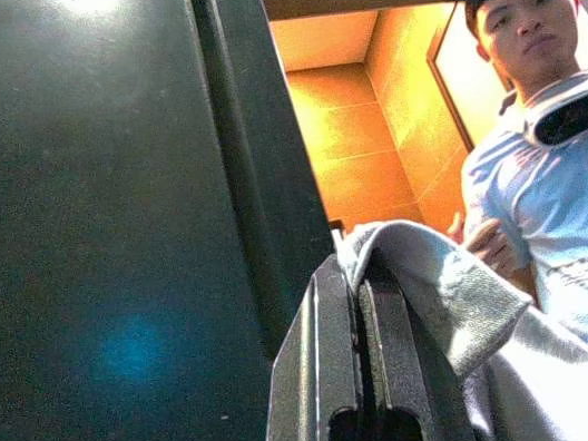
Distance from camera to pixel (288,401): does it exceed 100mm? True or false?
false

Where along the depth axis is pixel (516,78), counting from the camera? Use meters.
0.87m

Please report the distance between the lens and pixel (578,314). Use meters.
0.80m

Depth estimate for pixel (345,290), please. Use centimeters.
9cm

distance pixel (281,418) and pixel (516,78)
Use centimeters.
97cm

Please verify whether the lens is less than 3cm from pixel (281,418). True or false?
false

